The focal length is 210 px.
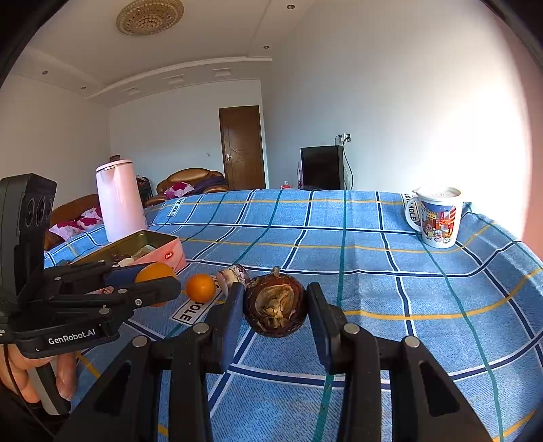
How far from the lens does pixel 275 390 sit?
123mm

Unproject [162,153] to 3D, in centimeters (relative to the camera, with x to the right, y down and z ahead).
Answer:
(-236.6, -171.3, 372.5)

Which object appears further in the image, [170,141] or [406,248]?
[170,141]

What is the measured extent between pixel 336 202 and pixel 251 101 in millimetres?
4576

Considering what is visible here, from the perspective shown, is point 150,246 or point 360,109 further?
point 360,109

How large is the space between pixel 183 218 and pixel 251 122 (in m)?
4.37

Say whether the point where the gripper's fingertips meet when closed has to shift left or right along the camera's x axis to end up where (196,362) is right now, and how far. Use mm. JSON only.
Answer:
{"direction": "left", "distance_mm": 28}

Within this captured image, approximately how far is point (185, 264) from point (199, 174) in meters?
3.85

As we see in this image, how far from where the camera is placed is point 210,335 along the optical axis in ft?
0.24

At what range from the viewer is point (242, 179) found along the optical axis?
4519 millimetres

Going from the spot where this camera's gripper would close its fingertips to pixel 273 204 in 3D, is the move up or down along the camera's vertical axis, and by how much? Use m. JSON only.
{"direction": "up", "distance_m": 0.106}

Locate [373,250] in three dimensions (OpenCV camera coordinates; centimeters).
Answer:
(16.0, 2.6, 31.0)

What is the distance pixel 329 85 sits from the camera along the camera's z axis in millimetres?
1594

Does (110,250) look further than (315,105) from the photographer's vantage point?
No

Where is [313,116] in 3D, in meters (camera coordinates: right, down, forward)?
(0.447, -1.338, 2.078)

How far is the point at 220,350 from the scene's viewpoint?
0.224ft

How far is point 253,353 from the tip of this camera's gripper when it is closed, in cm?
7.7

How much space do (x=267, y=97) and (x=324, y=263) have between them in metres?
4.28

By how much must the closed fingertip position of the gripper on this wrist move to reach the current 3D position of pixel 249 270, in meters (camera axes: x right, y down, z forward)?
(-0.037, 0.015, 0.167)

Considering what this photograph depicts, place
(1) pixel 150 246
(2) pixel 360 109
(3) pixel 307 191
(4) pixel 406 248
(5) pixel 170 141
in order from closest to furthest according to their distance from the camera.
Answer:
(4) pixel 406 248, (1) pixel 150 246, (3) pixel 307 191, (2) pixel 360 109, (5) pixel 170 141

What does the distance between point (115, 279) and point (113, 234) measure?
44.6 centimetres

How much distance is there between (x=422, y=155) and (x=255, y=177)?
397.9 centimetres

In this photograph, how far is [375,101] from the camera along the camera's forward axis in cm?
113.9

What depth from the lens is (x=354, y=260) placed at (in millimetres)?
285

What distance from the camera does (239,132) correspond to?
13.663 feet

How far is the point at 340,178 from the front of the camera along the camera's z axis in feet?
5.21

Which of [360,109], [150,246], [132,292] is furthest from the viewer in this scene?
[360,109]
